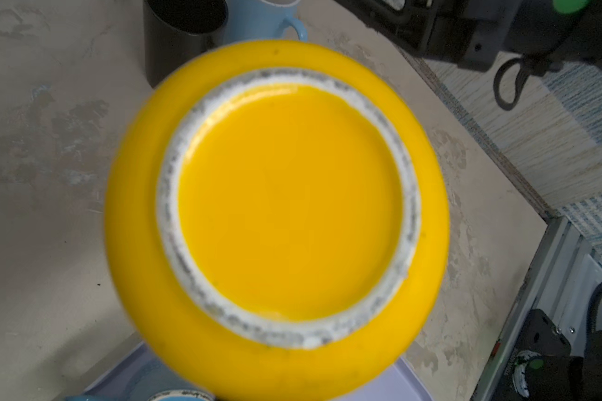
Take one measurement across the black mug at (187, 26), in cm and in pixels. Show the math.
Physical size ≈ 8.2 cm
Endpoints: (144, 28), (224, 25)
Size in the image = √((224 − 144)² + (28 − 25)²) = 80 px
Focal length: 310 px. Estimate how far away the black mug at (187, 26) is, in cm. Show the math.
Depth = focal length × physical size / size in the image = 310 × 8.2 / 80 = 31.8 cm
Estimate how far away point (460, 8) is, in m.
0.15
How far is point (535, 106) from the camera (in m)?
0.51
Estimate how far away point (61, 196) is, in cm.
29.6
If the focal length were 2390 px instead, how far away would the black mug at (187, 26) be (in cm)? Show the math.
Depth = focal length × physical size / size in the image = 2390 × 8.2 / 80 = 245.0 cm
